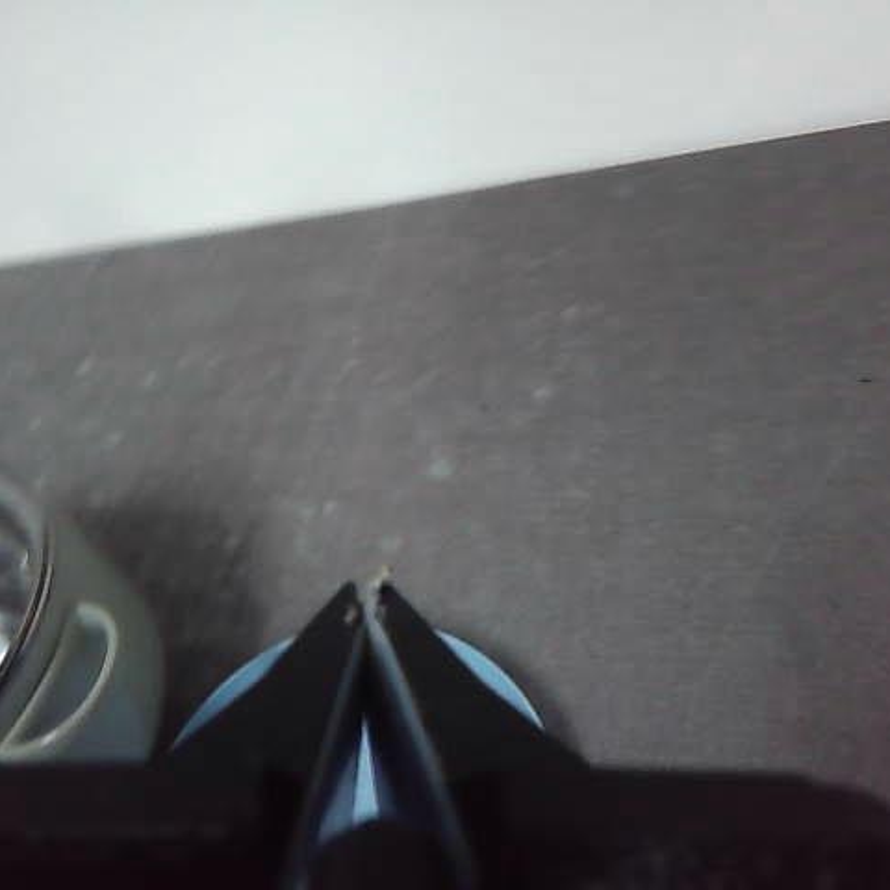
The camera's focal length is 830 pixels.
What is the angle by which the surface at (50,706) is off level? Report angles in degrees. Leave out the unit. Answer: 71
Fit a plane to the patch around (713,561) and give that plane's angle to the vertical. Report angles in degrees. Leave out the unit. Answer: 90
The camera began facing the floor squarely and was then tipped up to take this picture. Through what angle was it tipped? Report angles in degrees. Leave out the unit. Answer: 45
